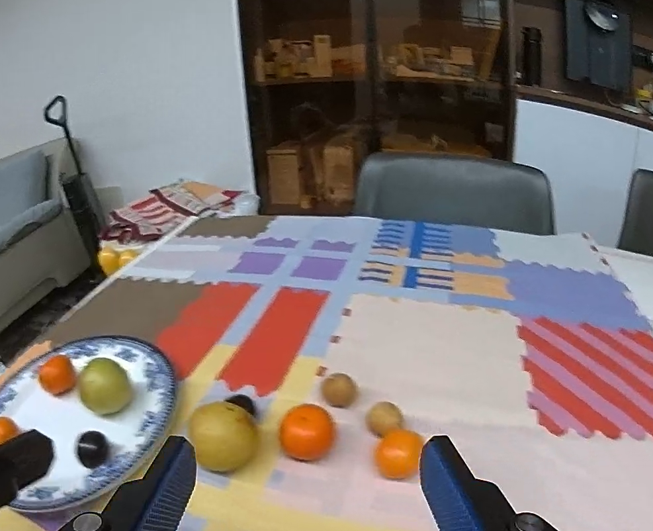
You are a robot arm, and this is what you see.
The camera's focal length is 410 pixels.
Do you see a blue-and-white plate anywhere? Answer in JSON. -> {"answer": true}
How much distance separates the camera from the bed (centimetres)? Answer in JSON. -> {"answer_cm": null}
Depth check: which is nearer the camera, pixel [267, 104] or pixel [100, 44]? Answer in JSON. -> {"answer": "pixel [267, 104]"}
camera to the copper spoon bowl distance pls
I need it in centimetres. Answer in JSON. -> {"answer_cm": null}
